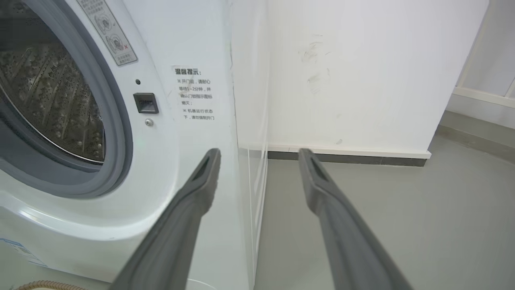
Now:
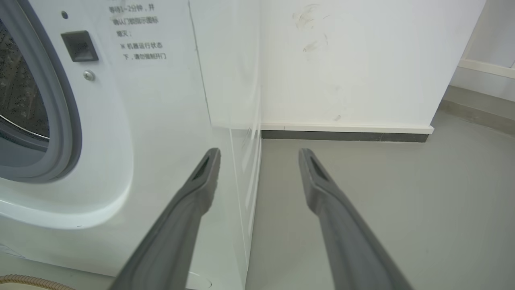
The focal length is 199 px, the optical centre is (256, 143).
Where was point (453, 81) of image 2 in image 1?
[450, 107]
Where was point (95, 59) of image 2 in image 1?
[157, 111]
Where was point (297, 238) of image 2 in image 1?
[300, 256]
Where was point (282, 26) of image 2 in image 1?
[289, 60]
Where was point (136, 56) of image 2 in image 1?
[193, 117]
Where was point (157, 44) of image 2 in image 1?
[209, 110]
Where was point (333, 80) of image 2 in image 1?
[335, 108]
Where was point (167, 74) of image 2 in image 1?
[213, 129]
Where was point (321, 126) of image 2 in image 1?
[324, 149]
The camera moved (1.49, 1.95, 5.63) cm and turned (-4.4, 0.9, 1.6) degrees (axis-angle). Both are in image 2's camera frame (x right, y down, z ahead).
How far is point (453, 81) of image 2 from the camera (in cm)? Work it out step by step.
In image 1: (450, 107)
Lens distortion: too large to triangulate
Depth ≈ 107.8 cm
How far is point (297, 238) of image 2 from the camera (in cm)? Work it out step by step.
In image 1: (300, 256)
Lens distortion: small
With the camera's turn undone = (300, 256) rotated by (4.4, -0.9, -1.6) degrees = (298, 235)
Disparity in y = 235 − 238 = -3 px, too small to triangulate
Depth ≈ 51.2 cm
